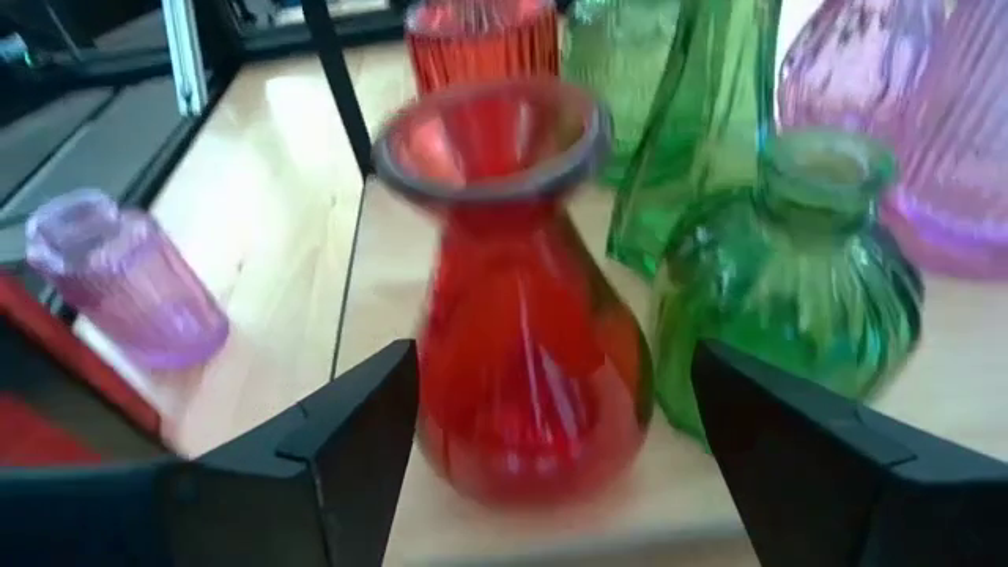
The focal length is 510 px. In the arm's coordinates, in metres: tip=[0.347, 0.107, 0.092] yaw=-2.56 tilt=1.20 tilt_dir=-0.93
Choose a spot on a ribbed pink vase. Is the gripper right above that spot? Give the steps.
Ribbed pink vase: pixel (947, 211)
Going straight down, the gripper lands at: (567, 502)
Offset right in the image ~ 0.151 m
Offset up in the image ~ 0.088 m
Image right, in the arm's axes = (cos(yaw), sin(yaw)) = (cos(-2.56), sin(-2.56)) = (-0.836, -0.549)
Image up, in the arm's axes = (-sin(yaw), cos(yaw)) = (0.549, -0.836)
Move = offset right * image right + offset up * image up = 0.151 * (-0.836, -0.549) + 0.088 * (0.549, -0.836) = (-0.078, -0.156) m
New position = tip + move = (0.347, 0.107) + (-0.078, -0.156) = (0.269, -0.049) m
Distance to move = sqrt((-0.078)**2 + (-0.156)**2) = 0.174 m
Lined up (within 0.02 m)? 0.174 >= 0.02, so no
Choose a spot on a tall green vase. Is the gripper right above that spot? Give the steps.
Tall green vase: pixel (709, 126)
Going straight down, the gripper lands at: (567, 502)
Offset right in the image ~ 0.057 m
Offset up in the image ~ 0.086 m
Image right, in the arm's axes = (cos(yaw), sin(yaw)) = (cos(-2.56), sin(-2.56)) = (-0.836, -0.549)
Image up, in the arm's axes = (-sin(yaw), cos(yaw)) = (0.549, -0.836)
Move = offset right * image right + offset up * image up = 0.057 * (-0.836, -0.549) + 0.086 * (0.549, -0.836) = (0.000, -0.103) m
New position = tip + move = (0.347, 0.107) + (0.000, -0.103) = (0.347, 0.004) m
Distance to move = sqrt(0.000**2 + (-0.103)**2) = 0.103 m
Lined up (within 0.02 m)? 0.103 >= 0.02, so no
